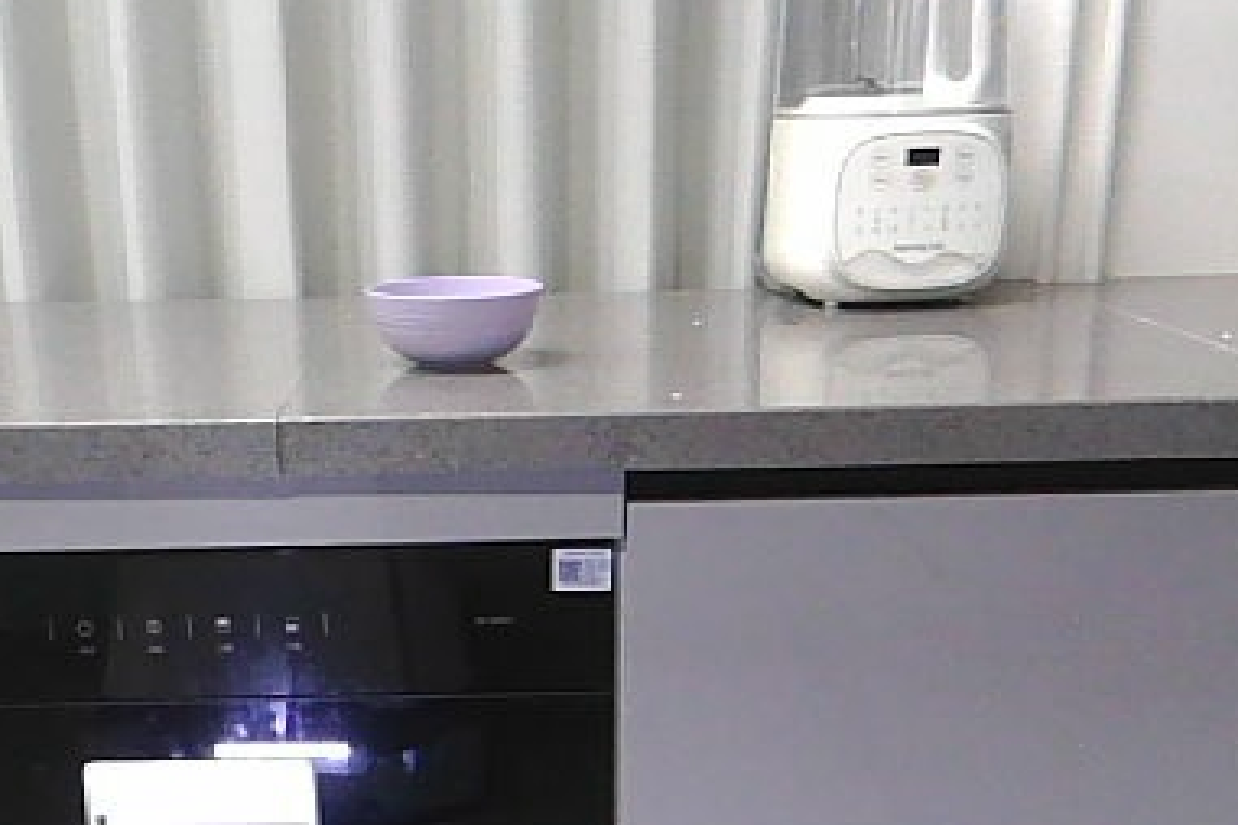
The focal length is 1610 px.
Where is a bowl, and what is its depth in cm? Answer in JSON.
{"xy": [450, 319], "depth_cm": 114.8}
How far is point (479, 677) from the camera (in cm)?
110.2
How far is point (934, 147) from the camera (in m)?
1.373
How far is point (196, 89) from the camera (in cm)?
160.9
